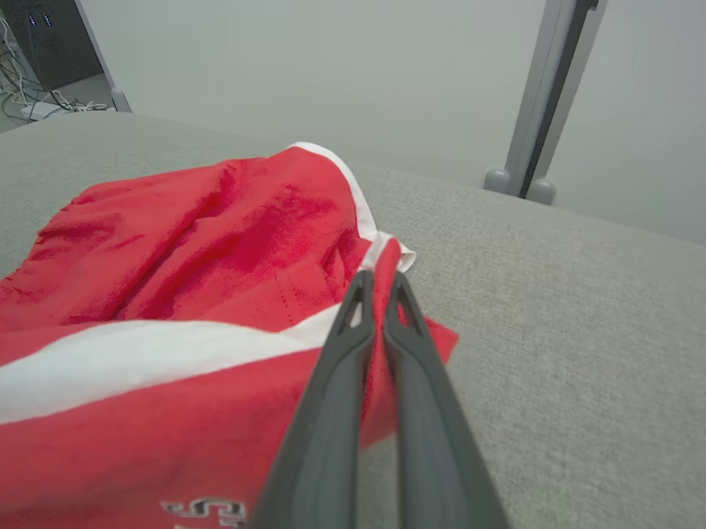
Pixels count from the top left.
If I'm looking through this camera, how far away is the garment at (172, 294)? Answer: The garment at (172, 294) sits about 17.7 cm away.
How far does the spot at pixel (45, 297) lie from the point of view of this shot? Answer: 17.6 cm.
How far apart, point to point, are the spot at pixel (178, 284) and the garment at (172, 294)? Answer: It's about 0.5 cm.
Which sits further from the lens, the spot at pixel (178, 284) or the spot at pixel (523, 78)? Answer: The more distant is the spot at pixel (523, 78).
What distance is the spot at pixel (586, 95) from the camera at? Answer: Around 44.3 cm.
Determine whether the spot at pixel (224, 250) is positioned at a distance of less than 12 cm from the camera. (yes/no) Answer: No.
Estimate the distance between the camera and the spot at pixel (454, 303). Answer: The spot at pixel (454, 303) sits about 19.8 cm away.
